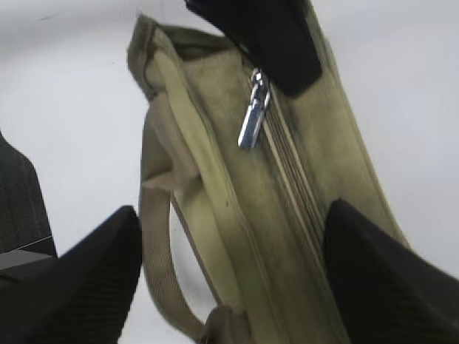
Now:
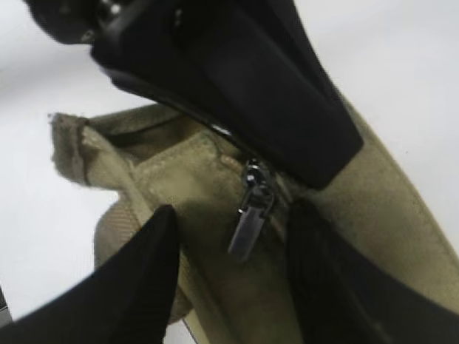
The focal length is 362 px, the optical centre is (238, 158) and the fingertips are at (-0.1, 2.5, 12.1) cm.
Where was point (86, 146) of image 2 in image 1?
[153, 43]
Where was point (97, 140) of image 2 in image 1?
[163, 39]
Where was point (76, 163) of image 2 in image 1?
[141, 57]
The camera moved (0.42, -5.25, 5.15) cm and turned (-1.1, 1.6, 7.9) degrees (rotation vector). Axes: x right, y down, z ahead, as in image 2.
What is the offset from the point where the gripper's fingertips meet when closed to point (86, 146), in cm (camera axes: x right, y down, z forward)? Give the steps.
Same point in image 1: (153, 43)
Lens distortion: small
Corrected for the turn = (153, 43) rotated by (1.1, -1.6, -7.9) degrees = (126, 48)
Shift in y = 48 - 146 = -98 px
Pixels from centre = 48 - 158 = -110 px
Depth = (focal length * move down - pixels from centre * move ahead) / shift = (362 * (-5.25) - (-110) * 5.15) / (-98) = (-1900.5 - (-566.5)) / (-98) = -1334 / (-98) = 13.6 cm
Right of the camera = (x - centre x) * depth / focal length = (86 - 238) * 13.6 / 362 = -5.7 cm
Down from the camera = (y - centre y) * depth / focal length = (146 - 158) * 13.6 / 362 = -0.5 cm
From the fingertips = (right, down, depth) - fingertips = (-5.7, -0.5, 13.6) - (-0.1, 2.5, 12.1) = (-5.6, -3.0, 1.5) cm
Would closing now pinch that exact spot? no
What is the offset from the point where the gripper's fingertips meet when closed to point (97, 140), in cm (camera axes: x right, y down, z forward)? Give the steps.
Same point in image 1: (163, 39)
Lens distortion: small
Corrected for the turn = (163, 39) rotated by (1.1, -1.6, -7.9) degrees = (136, 43)
Shift in y = 43 - 140 = -97 px
Pixels from centre = 43 - 158 = -115 px
Depth = (focal length * move down - pixels from centre * move ahead) / shift = (362 * (-5.25) - (-115) * 5.15) / (-97) = (-1900.5 - (-592.25)) / (-97) = -1308.25 / (-97) = 13.5 cm
Right of the camera = (x - centre x) * depth / focal length = (97 - 238) * 13.5 / 362 = -5.3 cm
Down from the camera = (y - centre y) * depth / focal length = (140 - 158) * 13.5 / 362 = -0.7 cm
From the fingertips = (right, down, depth) - fingertips = (-5.3, -0.7, 13.5) - (-0.1, 2.5, 12.1) = (-5.2, -3.2, 1.4) cm
Would closing now pinch that exact spot? no
